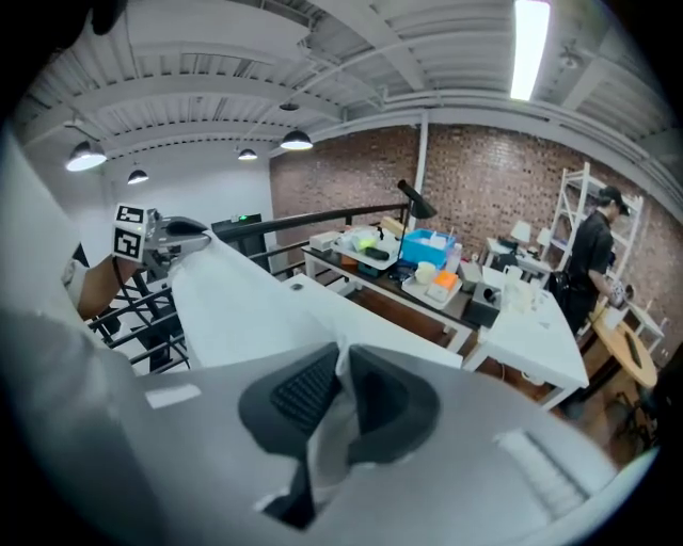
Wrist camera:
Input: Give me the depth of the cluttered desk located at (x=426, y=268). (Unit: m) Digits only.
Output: 0.74
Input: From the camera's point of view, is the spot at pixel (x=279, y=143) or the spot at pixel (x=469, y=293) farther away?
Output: spot at pixel (x=279, y=143)
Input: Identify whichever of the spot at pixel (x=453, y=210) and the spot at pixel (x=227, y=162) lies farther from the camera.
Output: spot at pixel (x=227, y=162)
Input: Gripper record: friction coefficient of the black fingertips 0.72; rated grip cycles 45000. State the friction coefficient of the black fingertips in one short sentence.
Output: The friction coefficient of the black fingertips is 0.72.
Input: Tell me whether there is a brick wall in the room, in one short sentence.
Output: Yes, there is a brick wall at the back of the room.
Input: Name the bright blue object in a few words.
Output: A blue plastic bin
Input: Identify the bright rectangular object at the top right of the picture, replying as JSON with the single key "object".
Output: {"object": "ceiling light"}
